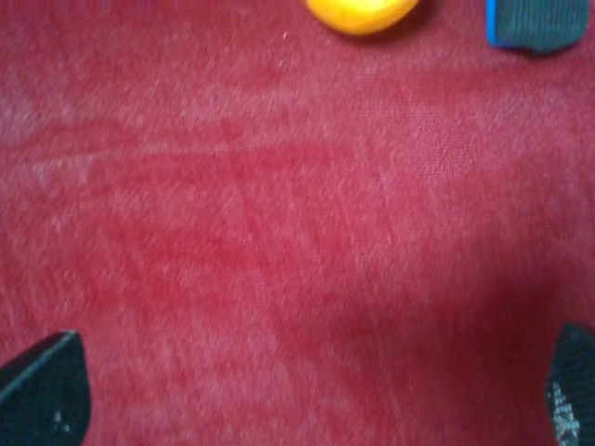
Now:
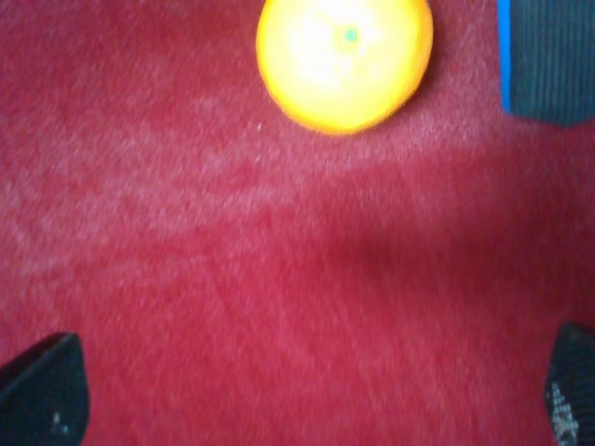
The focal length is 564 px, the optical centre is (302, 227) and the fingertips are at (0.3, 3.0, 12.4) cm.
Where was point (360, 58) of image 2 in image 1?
out of view
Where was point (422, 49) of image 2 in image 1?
out of view
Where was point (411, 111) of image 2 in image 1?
[412, 36]
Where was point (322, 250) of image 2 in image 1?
[330, 149]
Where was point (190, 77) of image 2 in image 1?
out of view
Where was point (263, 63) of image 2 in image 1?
out of view
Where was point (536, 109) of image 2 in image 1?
[516, 33]
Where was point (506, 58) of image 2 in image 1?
out of view
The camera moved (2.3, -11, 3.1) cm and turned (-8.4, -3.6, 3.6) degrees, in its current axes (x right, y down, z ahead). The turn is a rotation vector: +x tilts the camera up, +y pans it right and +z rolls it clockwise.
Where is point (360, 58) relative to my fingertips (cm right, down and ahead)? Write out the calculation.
Match in image 1: out of view, so can't triangulate
Estimated depth: about 21.6 cm
Right of the camera = (x - centre x) * depth / focal length = (360 - 302) * 21.6 / 564 = 2.2 cm
Down from the camera = (y - centre y) * depth / focal length = (58 - 227) * 21.6 / 564 = -6.5 cm
From the fingertips = (right, down, depth) - fingertips = (2.2, -6.5, 21.6) - (0.3, 3.0, 12.4) = (1.9, -9.5, 9.2) cm
Would closing now pinch that exact spot? no
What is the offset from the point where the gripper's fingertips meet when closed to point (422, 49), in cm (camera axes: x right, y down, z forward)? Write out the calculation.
Match in image 1: out of view, so can't triangulate
Estimated depth: about 22.3 cm
Right of the camera = (x - centre x) * depth / focal length = (422 - 302) * 22.3 / 564 = 4.7 cm
Down from the camera = (y - centre y) * depth / focal length = (49 - 227) * 22.3 / 564 = -7.0 cm
From the fingertips = (right, down, depth) - fingertips = (4.7, -7.0, 22.3) - (0.3, 3.0, 12.4) = (4.4, -10.0, 9.9) cm
Would closing now pinch that exact spot? no
